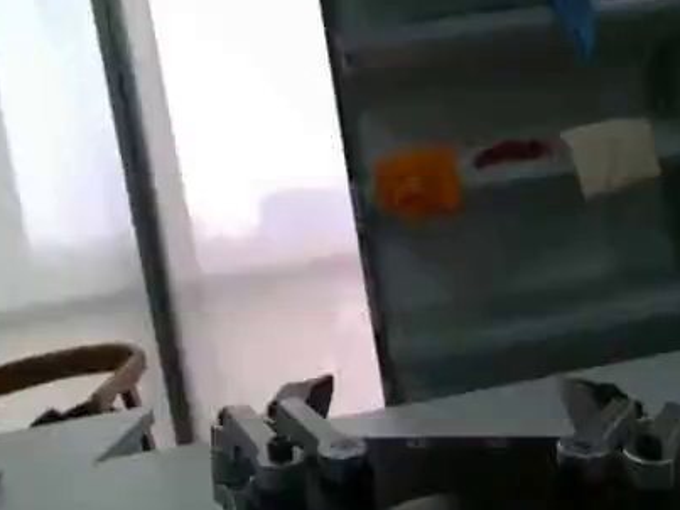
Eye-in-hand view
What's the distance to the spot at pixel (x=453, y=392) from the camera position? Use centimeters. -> 156.9 cm.
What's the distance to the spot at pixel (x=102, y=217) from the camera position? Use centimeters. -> 189.4 cm.
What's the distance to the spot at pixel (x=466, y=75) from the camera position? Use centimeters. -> 155.6 cm.
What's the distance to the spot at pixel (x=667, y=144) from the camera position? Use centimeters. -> 118.8 cm.
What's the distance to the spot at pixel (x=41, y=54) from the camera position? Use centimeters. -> 186.3 cm.
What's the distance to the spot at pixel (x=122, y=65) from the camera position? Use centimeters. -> 183.6 cm.
